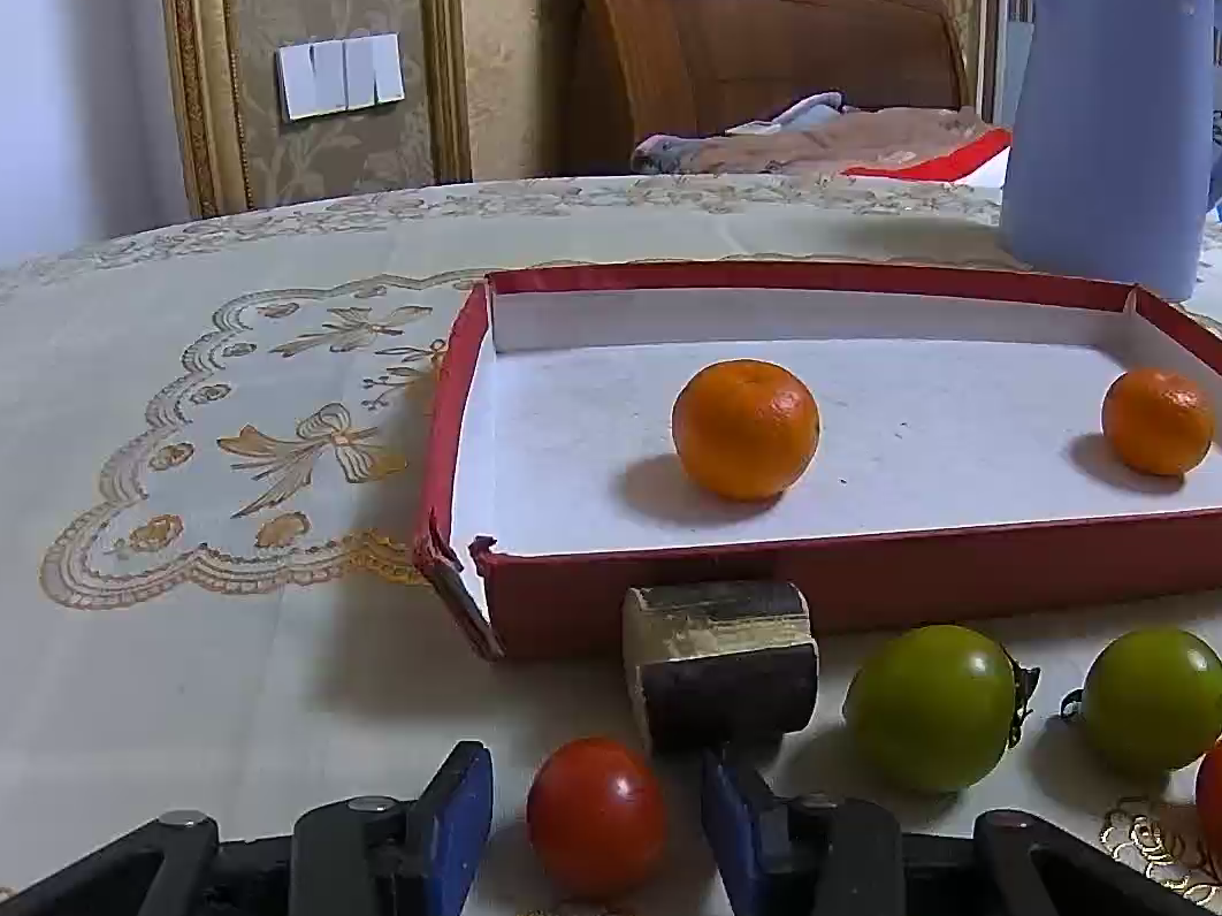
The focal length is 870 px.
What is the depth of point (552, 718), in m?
0.185
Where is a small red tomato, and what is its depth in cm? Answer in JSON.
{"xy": [597, 807], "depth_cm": 14.0}
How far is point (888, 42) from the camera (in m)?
1.821
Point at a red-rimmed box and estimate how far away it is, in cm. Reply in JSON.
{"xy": [962, 485], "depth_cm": 26.1}
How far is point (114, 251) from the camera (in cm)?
57.3
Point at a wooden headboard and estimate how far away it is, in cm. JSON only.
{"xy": [700, 28], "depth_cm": 127.3}
